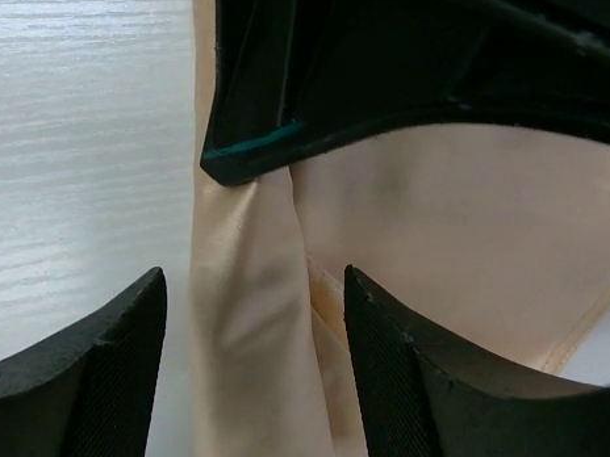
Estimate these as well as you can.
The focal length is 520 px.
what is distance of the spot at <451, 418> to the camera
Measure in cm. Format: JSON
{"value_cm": 6.9}

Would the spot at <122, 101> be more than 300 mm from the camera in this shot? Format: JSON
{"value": false}

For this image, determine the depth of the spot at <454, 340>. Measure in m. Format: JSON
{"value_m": 0.097}

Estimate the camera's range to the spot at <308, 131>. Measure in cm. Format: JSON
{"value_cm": 12.1}

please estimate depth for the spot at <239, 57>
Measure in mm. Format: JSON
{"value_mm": 130}

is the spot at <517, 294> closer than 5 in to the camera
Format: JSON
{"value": false}

